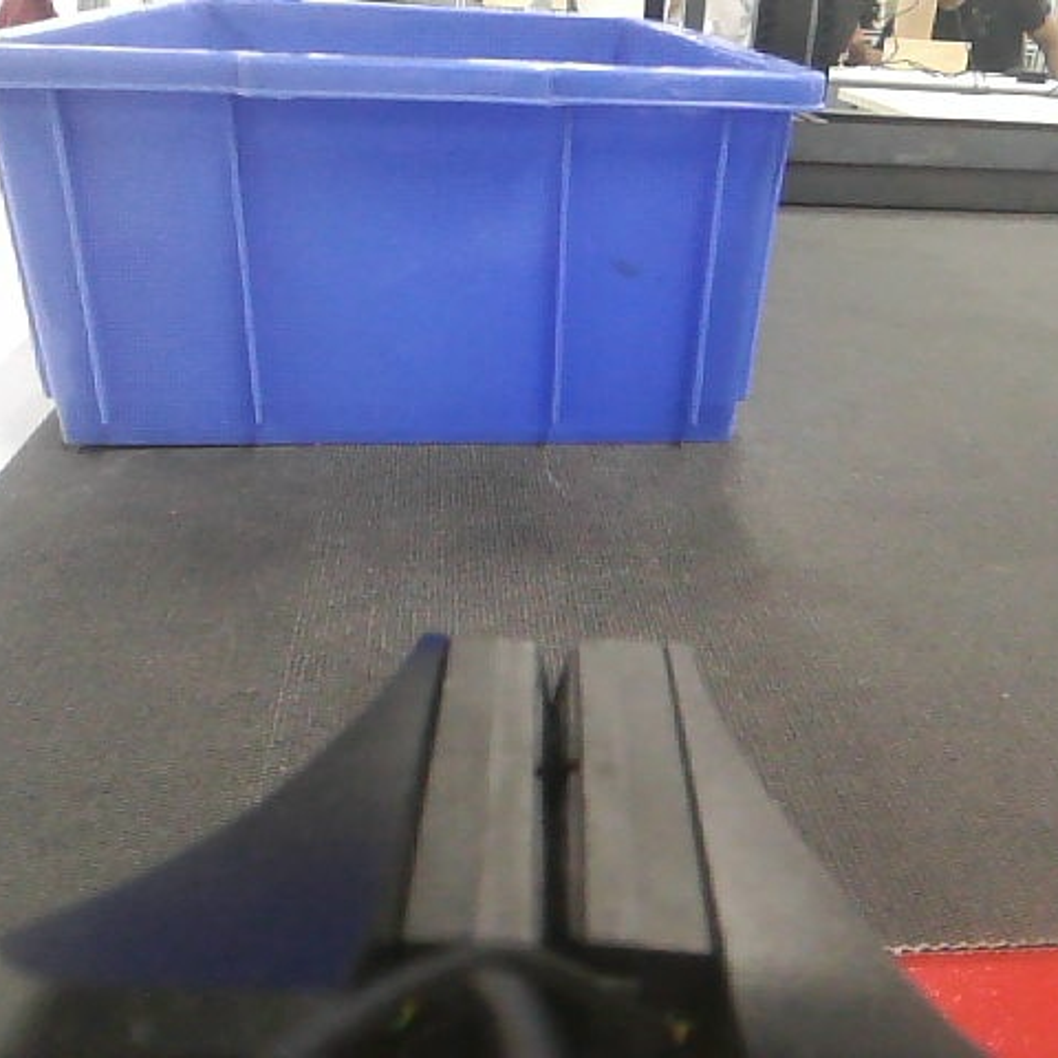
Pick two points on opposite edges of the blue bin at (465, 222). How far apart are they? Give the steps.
True span: about 31.3 cm
Opposite edges: (12, 222), (772, 222)
Span in pixels = 772 - 12 = 760 px
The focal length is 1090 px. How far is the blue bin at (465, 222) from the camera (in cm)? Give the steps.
Distance = focal length * true span / span in pixels = 1090 * 31.3 / 760 = 44.9 cm
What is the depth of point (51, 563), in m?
0.396
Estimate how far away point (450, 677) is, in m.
0.104
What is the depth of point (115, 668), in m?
0.339
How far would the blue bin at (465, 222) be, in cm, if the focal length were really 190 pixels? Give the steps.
Distance = focal length * true span / span in pixels = 190 * 31.3 / 760 = 7.8 cm
